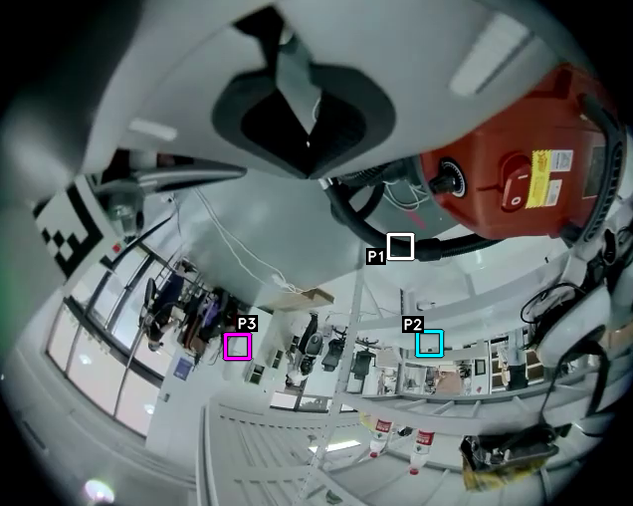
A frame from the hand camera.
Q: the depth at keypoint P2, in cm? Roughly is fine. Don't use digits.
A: sixty-seven centimetres
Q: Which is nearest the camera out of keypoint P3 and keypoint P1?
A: keypoint P1
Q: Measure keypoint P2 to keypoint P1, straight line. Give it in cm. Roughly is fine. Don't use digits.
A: eighty-three centimetres
